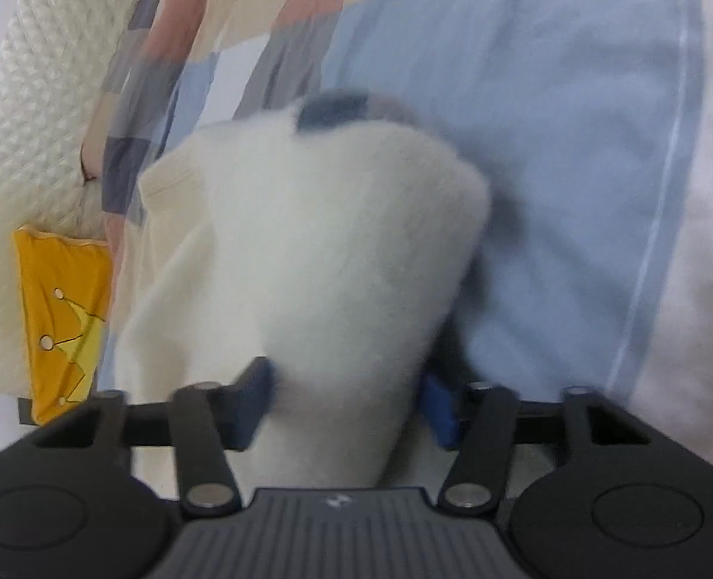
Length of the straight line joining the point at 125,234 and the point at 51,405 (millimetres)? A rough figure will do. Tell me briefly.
roughly 710 mm

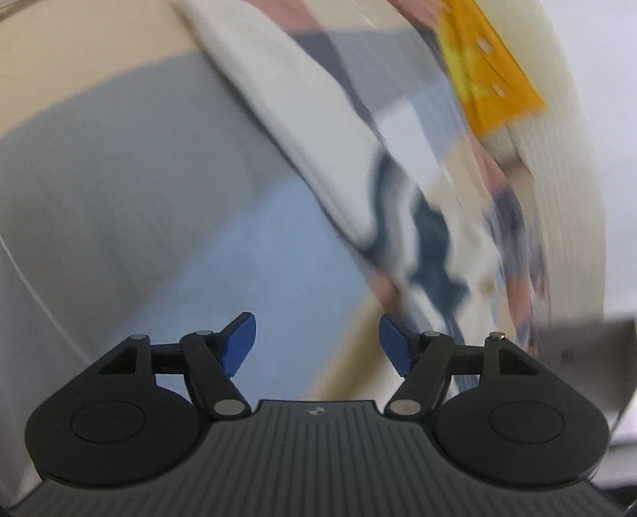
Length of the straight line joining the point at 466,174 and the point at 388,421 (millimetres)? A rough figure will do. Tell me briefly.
roughly 836 mm

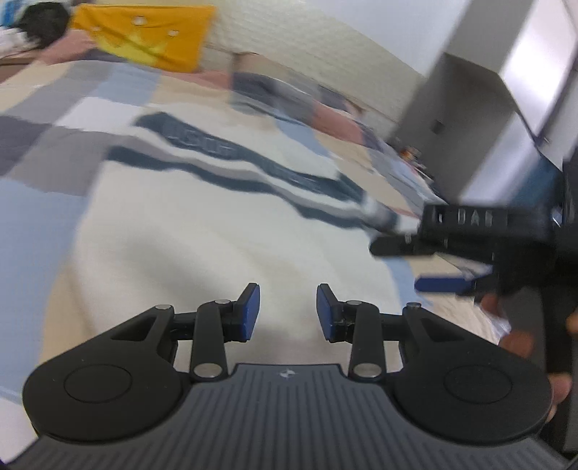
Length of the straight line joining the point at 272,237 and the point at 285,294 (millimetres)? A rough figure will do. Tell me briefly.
roughly 91 mm

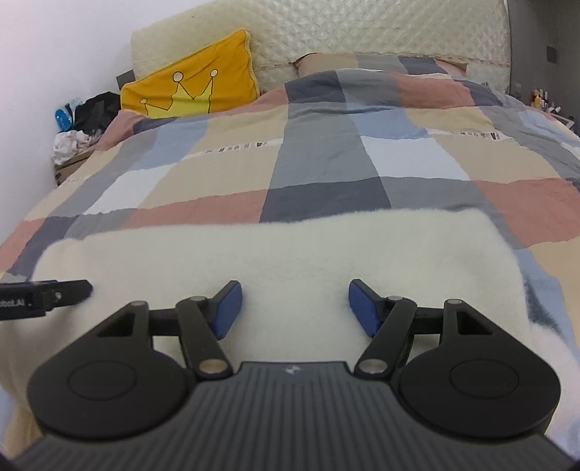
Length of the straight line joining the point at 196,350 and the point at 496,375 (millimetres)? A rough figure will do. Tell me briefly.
roughly 76 mm

